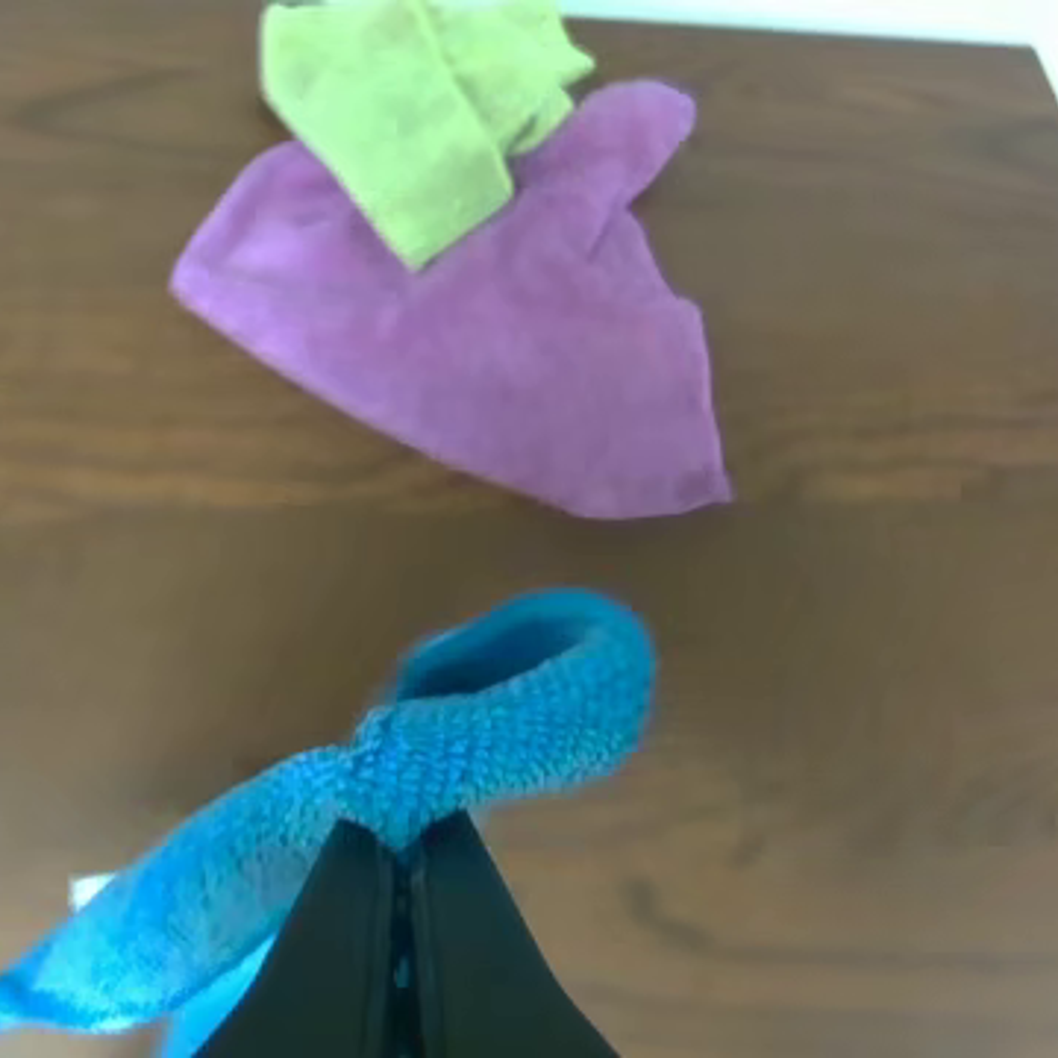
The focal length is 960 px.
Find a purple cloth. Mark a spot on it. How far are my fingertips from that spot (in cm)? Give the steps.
Where the fingertips would meet: pixel (385, 874), depth ≈ 9.5 cm
Purple cloth: pixel (518, 357), depth ≈ 50.4 cm
Ahead = object depth - fingertip depth = 50.4 - 9.5 = 40.9 cm
Right of the fingertips ≈ 6.9 cm
Down from the fingertips ≈ -12.3 cm
Total distance = √(ahead² + right² + down²) = √(40.9² + 6.9² + (-12.3)²) = 43.3 cm
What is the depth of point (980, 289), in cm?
57.5
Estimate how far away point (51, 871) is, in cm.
39.2
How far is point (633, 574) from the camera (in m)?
0.475
